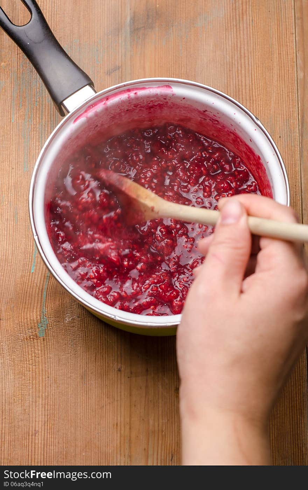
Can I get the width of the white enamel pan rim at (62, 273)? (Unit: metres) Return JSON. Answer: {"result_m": 0.169}
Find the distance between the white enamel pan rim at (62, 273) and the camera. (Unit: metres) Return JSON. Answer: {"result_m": 0.437}
